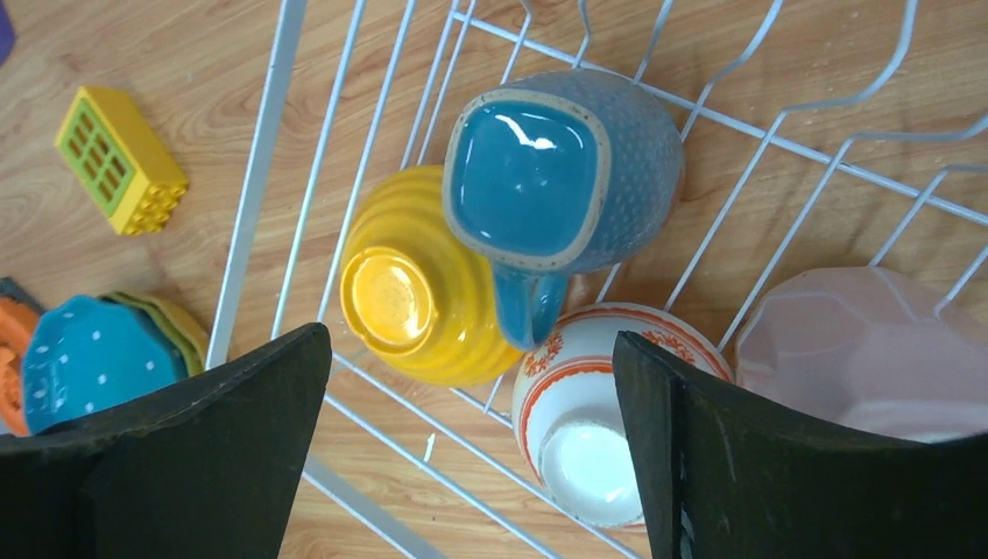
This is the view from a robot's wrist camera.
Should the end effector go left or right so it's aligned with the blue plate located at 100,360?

left

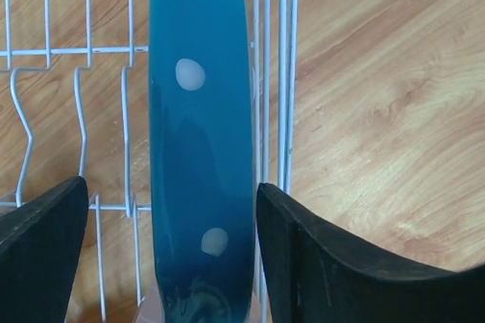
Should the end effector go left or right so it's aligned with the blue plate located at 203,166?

right

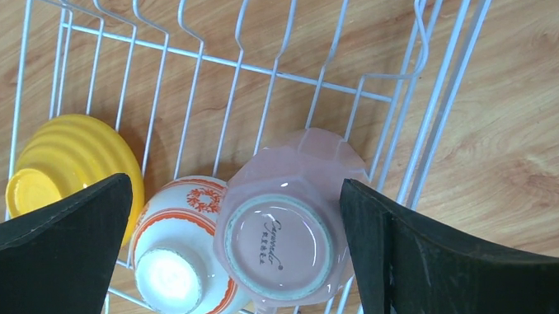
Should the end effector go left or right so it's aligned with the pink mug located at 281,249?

right

